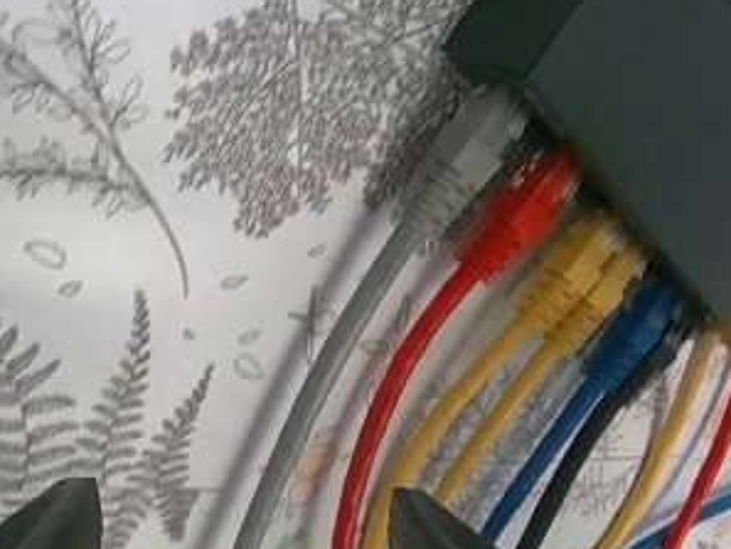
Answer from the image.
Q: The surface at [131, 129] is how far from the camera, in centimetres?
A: 17.6 cm.
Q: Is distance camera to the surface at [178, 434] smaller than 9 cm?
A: No.
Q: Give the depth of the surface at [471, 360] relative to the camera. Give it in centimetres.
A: 26.7 cm.
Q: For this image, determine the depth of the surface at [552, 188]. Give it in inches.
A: 9.1 in.
